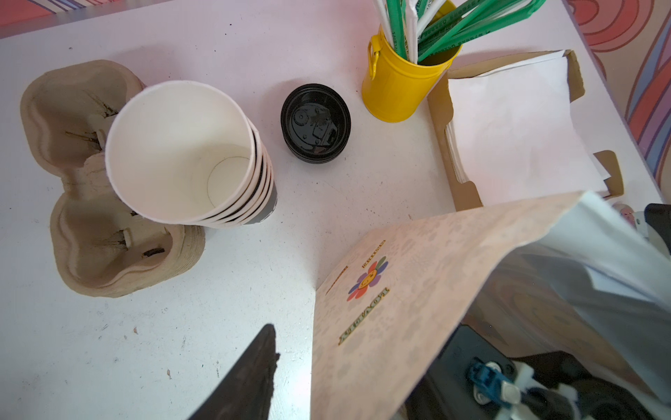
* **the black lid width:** 9.0 centimetres
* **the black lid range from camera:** 31.9 centimetres
